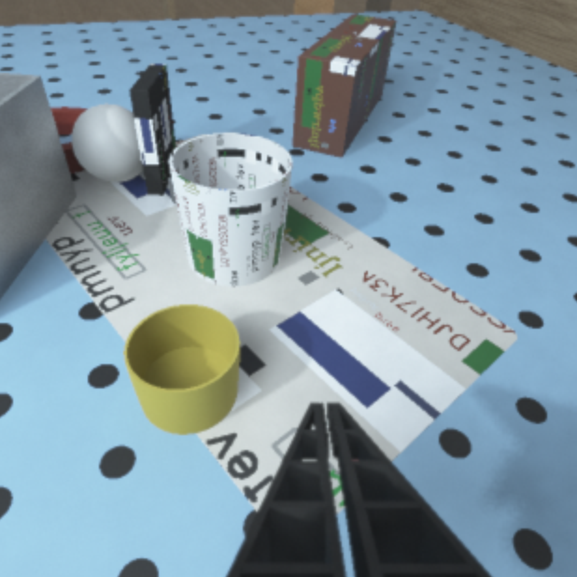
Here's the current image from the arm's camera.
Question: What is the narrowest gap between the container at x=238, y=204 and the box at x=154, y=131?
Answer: 2.6 in

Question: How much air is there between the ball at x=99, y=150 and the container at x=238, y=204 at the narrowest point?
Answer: 3.5 in

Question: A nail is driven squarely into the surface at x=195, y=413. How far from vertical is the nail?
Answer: 87 deg

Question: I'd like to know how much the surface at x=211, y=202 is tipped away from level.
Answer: 88 deg

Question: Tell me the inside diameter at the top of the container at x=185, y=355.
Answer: 2.2 in

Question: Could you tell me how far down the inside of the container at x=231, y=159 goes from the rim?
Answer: 2.9 in

